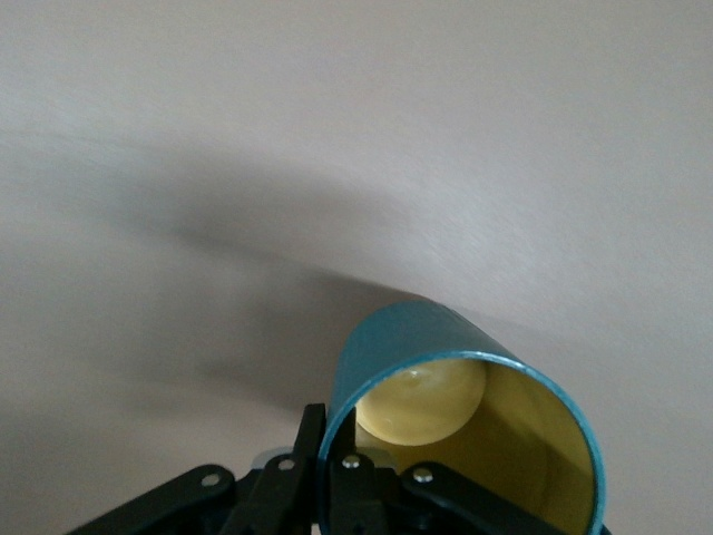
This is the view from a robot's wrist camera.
Question: Give the pixel coordinates of the cup.
Answer: 469,390

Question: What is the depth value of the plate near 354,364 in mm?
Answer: not in frame

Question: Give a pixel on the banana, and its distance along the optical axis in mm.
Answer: not found

Question: Find the depth of the point at 367,17. Use mm.
Answer: about 209 millimetres

